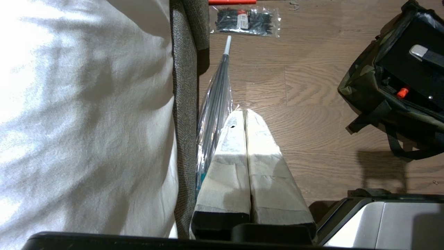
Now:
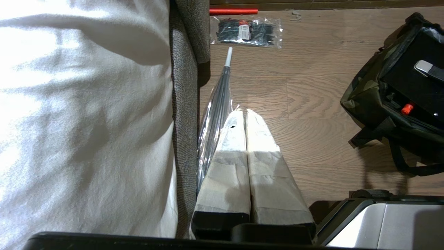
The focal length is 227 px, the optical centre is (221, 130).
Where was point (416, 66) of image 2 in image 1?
[411, 51]
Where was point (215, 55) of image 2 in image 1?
[214, 44]
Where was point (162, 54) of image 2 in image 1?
[162, 27]
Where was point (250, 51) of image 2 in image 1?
[248, 40]
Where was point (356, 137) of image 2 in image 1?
[353, 123]
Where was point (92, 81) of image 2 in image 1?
[99, 28]
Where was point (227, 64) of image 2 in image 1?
[226, 52]
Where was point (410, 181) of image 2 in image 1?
[407, 166]
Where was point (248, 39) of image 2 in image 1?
[247, 28]
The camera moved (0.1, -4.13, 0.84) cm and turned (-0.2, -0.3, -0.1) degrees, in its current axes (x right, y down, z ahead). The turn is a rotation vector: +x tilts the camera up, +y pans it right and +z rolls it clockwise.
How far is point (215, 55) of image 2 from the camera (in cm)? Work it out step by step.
In image 1: (214, 44)
Lens distortion: small
Corrected for the turn = (214, 44) rotated by (0.2, 0.3, 0.1) degrees = (215, 43)
Shift in y = 43 - 55 = -12 px
Pixels from centre = 43 - 130 = -87 px
Depth = (focal length * move down - pixels from centre * move ahead) / shift = (227 * (-4.13) - (-87) * 0.84) / (-12) = (-937.51 - (-73.08)) / (-12) = -864.43 / (-12) = 72.0 cm
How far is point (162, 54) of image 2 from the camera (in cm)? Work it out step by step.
In image 1: (162, 27)
Lens distortion: small
Corrected for the turn = (162, 27) rotated by (0.2, 0.3, 0.1) degrees = (163, 26)
Shift in y = 26 - 54 = -28 px
Pixels from centre = 26 - 130 = -104 px
Depth = (focal length * move down - pixels from centre * move ahead) / shift = (227 * (-4.13) - (-104) * 0.84) / (-28) = (-937.51 - (-87.36)) / (-28) = -850.15 / (-28) = 30.4 cm
